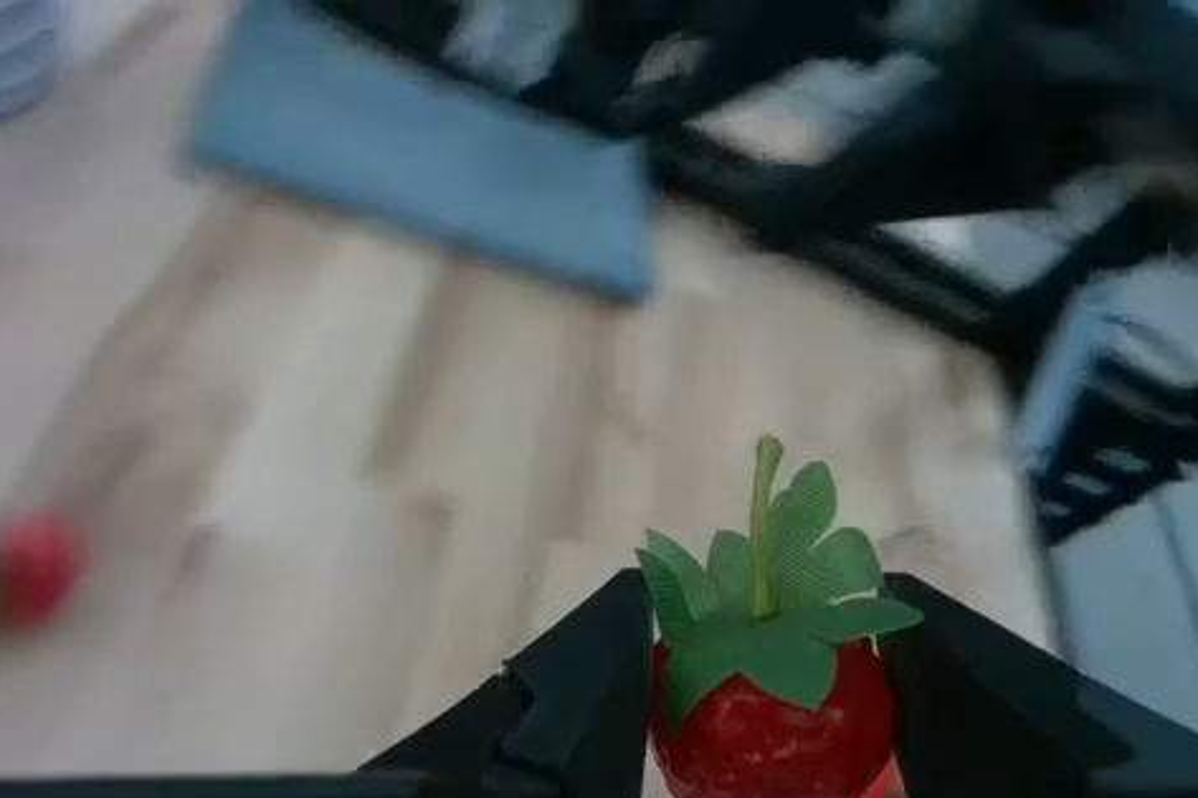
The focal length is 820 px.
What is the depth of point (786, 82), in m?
0.240
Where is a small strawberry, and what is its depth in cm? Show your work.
Location: (773, 705)
Opposite edges: (657, 751), (880, 568)
Span in the image = sqrt((880 - 657)^2 + (751 - 568)^2) = 288 px
True span: about 3.4 cm
Distance from the camera = focal length * true span / span in the image = 820 * 3.4 / 288 = 9.7 cm
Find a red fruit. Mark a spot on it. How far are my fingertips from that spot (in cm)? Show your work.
Where the fingertips would meet: at (764, 607), depth: about 11.0 cm
Red fruit: at (768, 763), depth: about 8.9 cm
Ahead = object depth - fingertip depth = 8.9 - 11.0 = -2.1 cm
Right of the fingertips: about -0.1 cm
Down from the fingertips: about 1.3 cm
Distance = sqrt(ahead^2 + right^2 + down^2) = sqrt((-2.1)^2 + (-0.1)^2 + 1.3^2) = 2.5 cm
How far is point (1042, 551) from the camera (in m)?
0.543
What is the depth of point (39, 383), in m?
0.295
